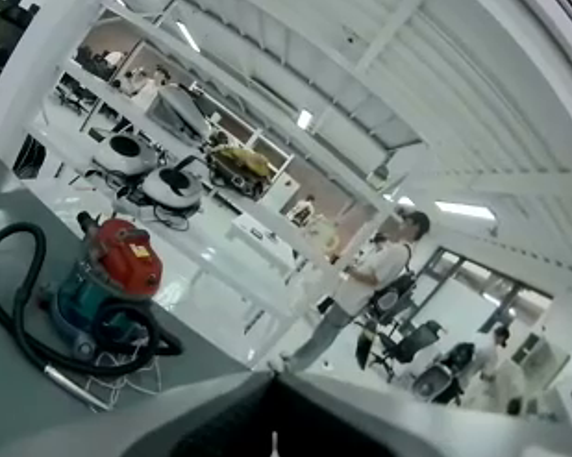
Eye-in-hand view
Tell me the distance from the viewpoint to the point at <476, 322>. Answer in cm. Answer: I'd estimate 411.8 centimetres.
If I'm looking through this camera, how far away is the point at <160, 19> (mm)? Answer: Somewhere near 1712 millimetres.
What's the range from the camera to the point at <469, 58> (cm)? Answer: The point at <469, 58> sits about 186.0 centimetres away.
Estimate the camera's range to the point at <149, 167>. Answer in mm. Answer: 1536 millimetres.
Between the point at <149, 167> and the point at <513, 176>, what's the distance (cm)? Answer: Best guess: 358.0 centimetres.
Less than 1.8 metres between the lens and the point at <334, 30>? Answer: nope
